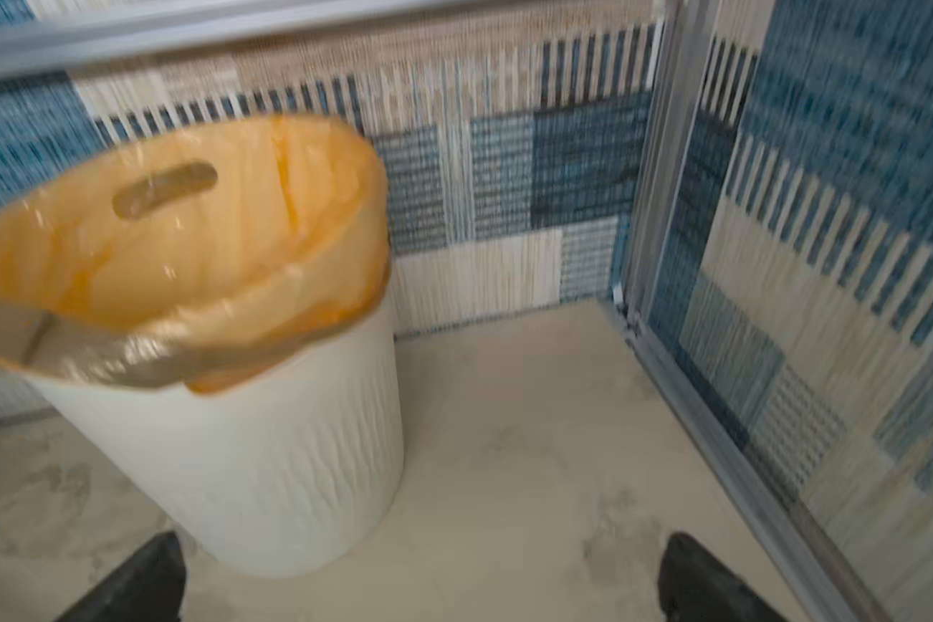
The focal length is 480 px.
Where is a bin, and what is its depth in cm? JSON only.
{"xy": [250, 454], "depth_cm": 30.3}
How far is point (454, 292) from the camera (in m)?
0.622
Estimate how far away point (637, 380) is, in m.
0.545
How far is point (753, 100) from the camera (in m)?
0.414
